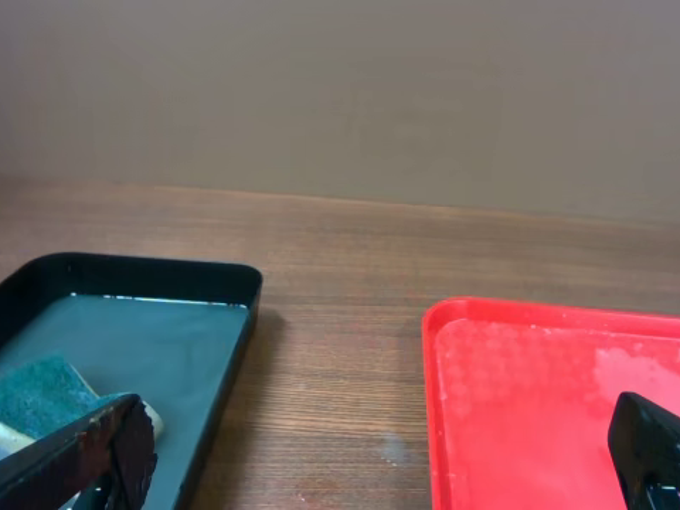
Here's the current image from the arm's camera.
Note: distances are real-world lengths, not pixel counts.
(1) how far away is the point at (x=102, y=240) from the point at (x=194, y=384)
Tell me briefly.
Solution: Just about 248 mm.
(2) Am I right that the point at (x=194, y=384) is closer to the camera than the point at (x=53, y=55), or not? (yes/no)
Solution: yes
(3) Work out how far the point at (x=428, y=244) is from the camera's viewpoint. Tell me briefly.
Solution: 514 mm or so.
